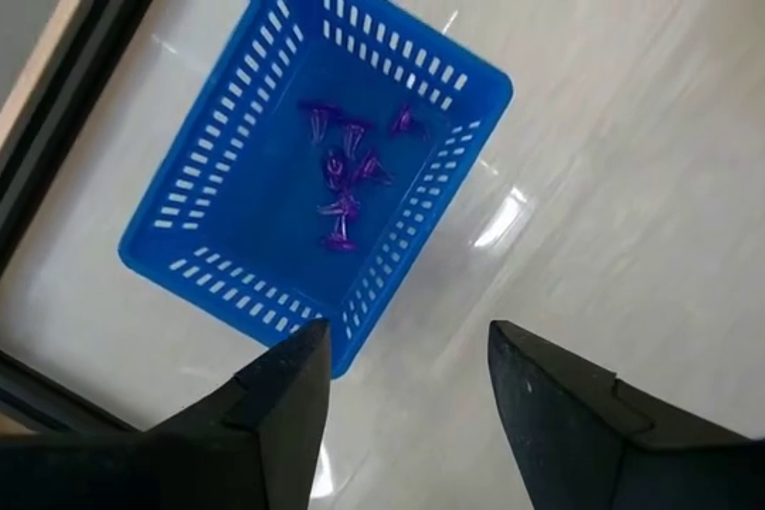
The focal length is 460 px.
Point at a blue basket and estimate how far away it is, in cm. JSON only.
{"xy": [225, 231], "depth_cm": 24.7}
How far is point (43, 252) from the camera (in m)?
0.256
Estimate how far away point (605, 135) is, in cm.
24.8
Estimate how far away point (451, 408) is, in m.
0.265
